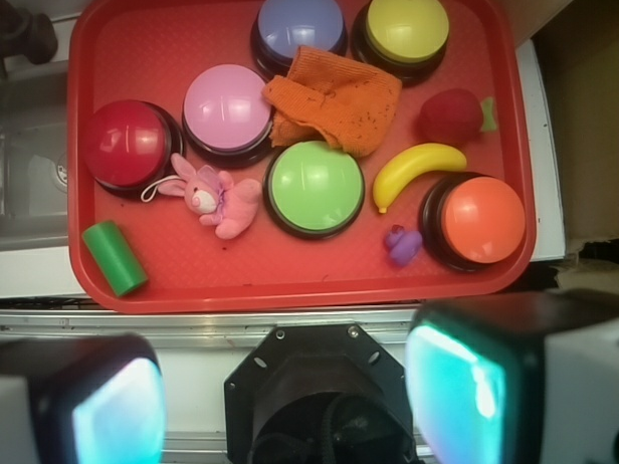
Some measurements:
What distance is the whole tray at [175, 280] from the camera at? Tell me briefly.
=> Somewhere near 27.9 cm.
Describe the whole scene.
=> A red tray holds six round push buttons in different colours, along with an orange cloth, a pink plush bunny, a yellow banana and a few other small objects. Part of a metal sink is visible on the left. The two sides of the gripper show at the bottom of the view, with glowing blue-green light on them.
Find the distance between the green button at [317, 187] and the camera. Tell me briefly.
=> Depth: 26.6 cm.
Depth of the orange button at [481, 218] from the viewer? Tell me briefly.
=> Roughly 26.8 cm from the viewpoint.
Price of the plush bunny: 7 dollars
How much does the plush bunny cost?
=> 7 dollars
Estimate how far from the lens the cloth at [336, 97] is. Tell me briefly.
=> The cloth at [336, 97] sits about 28.2 cm away.
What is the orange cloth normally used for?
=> Wiping and cleaning surfaces
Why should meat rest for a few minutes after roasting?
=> Resting helps the meat keep its juices when it is cut.
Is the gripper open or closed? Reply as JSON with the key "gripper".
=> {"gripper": "open"}
